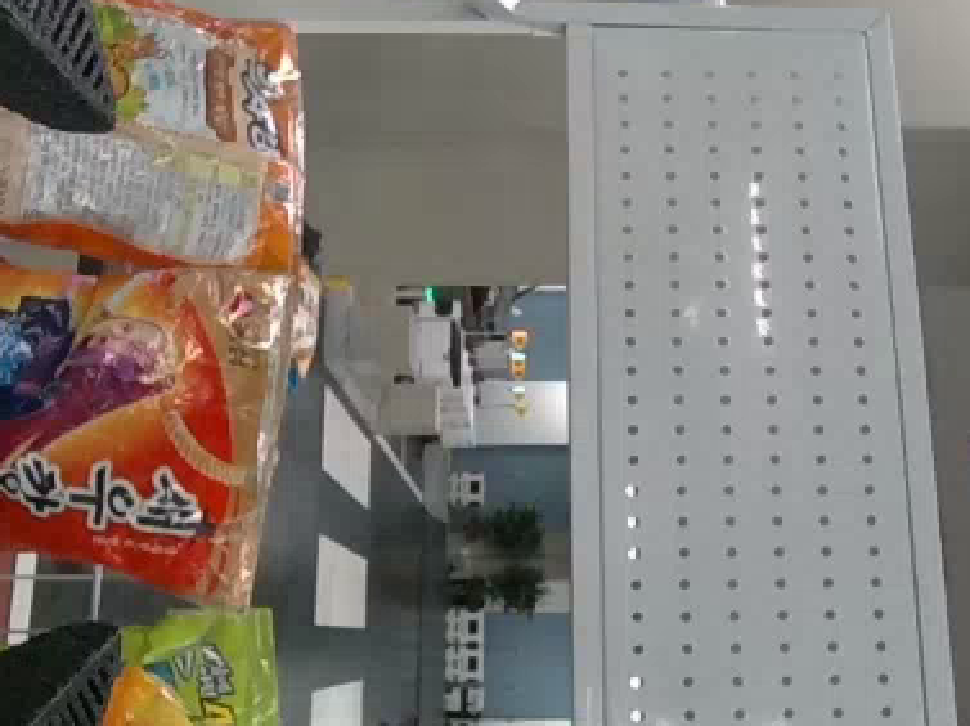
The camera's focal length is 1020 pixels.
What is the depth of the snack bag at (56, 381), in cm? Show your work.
Physical size ~ 13.2 cm
Opposite edges: (33, 549), (72, 274)
Apparent size = sqrt((72 - 33)**2 + (549 - 274)**2) = 278 px
Depth = focal length * physical size / apparent size = 1020 * 13.2 / 278 = 48.4 cm
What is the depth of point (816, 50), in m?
0.60
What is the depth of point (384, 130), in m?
1.85
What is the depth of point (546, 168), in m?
1.95
